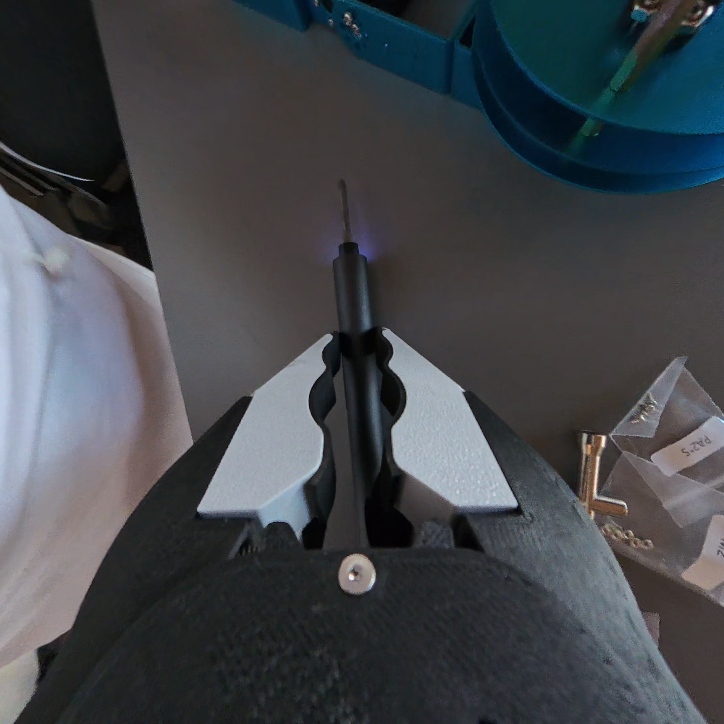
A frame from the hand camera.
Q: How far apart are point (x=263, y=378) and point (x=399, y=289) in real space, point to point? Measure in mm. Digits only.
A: 87
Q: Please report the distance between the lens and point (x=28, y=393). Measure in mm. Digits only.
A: 154
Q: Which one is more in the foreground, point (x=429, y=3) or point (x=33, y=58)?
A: point (x=429, y=3)
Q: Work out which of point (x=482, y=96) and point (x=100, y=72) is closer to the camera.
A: point (x=482, y=96)
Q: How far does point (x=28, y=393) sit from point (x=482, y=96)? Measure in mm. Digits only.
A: 244
